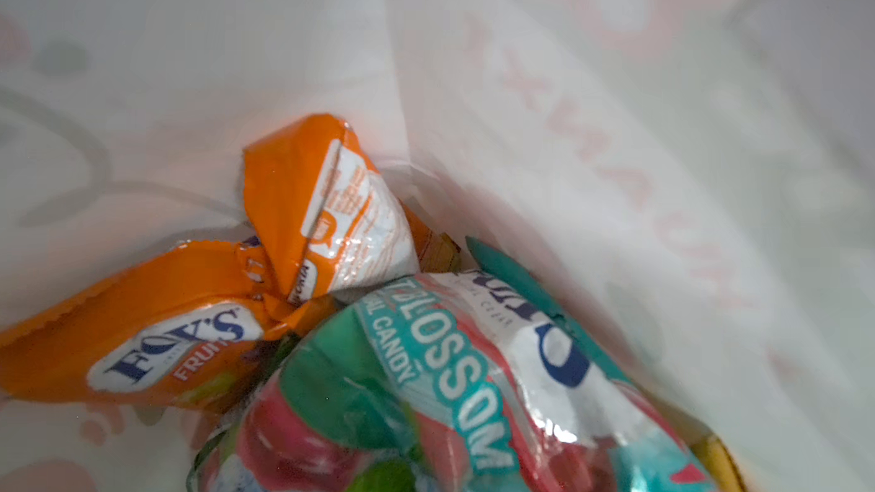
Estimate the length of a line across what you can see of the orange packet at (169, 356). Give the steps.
Physical size ~ 4.6 cm
Endpoints: (127, 270), (195, 408)
Size in the image = sqrt((195 - 127)**2 + (408 - 270)**2) = 154 px
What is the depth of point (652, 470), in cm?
8.6
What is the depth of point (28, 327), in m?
0.10
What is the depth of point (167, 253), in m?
0.11
